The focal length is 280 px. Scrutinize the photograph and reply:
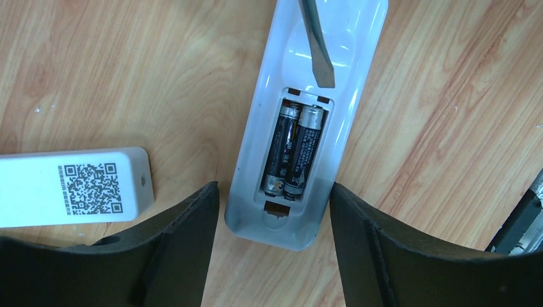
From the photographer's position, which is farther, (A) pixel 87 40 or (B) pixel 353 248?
(A) pixel 87 40

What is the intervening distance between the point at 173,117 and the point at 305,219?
8.7 cm

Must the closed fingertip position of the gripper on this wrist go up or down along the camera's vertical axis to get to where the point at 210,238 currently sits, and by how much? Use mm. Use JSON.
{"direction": "down", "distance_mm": 22}

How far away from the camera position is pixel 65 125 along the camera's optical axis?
0.148 metres

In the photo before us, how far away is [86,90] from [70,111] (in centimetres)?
1.5

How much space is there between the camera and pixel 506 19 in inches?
5.33

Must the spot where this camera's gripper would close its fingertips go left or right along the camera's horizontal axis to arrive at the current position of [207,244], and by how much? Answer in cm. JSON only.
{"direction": "left", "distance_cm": 3.0}

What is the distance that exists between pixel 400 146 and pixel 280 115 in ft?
0.226

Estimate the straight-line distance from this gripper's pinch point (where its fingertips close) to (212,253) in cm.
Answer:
5.4

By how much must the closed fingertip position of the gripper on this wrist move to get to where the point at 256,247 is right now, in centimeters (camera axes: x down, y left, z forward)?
(3.5, 1.0, 0.9)

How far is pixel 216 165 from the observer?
15.1cm

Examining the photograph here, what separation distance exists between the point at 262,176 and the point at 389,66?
3.35 inches

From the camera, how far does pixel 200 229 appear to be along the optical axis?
11.2cm

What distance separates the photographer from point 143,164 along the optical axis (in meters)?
0.142

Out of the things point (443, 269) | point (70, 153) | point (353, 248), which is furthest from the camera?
point (70, 153)

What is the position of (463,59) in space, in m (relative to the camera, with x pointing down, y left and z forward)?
(-0.049, -0.095, 0.139)

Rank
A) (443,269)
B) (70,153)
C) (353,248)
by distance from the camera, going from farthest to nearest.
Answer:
1. (70,153)
2. (353,248)
3. (443,269)

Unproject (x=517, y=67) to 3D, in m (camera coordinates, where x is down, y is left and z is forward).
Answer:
(-0.045, -0.123, 0.139)

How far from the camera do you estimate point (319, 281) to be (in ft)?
0.531

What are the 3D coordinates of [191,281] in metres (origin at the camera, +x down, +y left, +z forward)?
(0.047, 0.031, 0.102)

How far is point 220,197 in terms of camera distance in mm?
154

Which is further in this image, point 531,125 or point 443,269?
point 531,125

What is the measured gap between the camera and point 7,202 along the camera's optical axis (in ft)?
0.443

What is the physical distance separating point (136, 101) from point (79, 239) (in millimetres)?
89

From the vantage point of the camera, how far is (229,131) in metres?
0.147

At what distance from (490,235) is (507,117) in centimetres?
6.6
